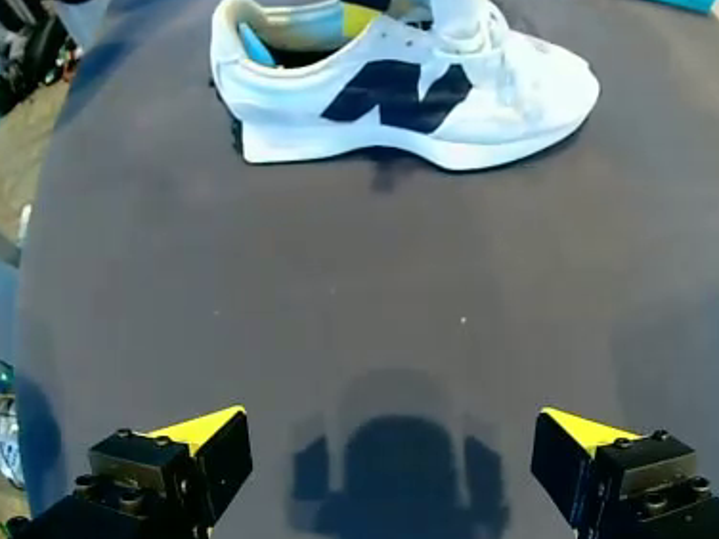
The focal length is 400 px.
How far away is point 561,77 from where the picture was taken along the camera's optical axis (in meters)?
0.244

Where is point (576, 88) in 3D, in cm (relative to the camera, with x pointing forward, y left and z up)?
(24.7, -16.0, 13.7)

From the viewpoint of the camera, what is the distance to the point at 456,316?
252 mm

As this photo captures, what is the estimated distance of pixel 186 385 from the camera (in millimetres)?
252

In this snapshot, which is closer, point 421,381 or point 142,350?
point 421,381

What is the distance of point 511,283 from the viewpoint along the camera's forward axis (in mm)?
255

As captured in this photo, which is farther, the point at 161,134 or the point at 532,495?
the point at 161,134

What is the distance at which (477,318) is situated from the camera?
250 mm

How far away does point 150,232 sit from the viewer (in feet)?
0.964

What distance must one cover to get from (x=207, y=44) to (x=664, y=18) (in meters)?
0.585

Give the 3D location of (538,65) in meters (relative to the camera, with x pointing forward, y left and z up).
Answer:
(0.240, -0.125, 0.146)

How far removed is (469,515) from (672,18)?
0.639 meters

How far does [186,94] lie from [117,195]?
0.118 meters

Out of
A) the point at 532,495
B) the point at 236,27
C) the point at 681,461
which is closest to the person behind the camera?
the point at 681,461

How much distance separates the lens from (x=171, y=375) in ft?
0.837

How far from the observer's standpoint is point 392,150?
0.972 feet

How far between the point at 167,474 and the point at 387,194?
0.245m

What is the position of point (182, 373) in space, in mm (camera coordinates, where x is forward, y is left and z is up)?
(255, 124, -72)

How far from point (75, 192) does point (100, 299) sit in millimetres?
127

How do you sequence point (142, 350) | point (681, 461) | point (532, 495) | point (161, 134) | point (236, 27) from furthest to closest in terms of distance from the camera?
1. point (161, 134)
2. point (142, 350)
3. point (236, 27)
4. point (532, 495)
5. point (681, 461)

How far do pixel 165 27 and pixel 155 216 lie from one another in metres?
0.284

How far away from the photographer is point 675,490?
5.7 cm

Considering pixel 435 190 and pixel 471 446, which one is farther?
pixel 435 190
